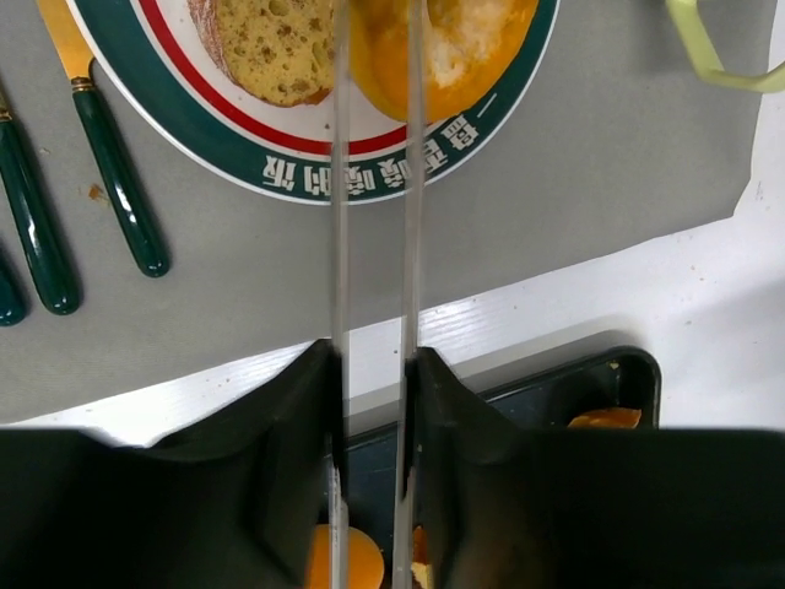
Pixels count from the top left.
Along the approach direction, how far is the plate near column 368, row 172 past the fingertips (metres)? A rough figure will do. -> Approximately 0.10m.
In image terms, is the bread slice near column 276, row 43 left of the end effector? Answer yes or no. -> Yes.
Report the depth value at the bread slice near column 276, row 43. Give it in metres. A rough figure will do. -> Somewhere near 0.18m.
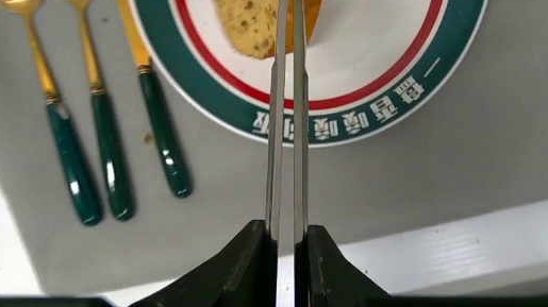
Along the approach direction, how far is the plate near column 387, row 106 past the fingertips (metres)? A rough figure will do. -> Approximately 0.11m.
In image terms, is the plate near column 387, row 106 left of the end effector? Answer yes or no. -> No.
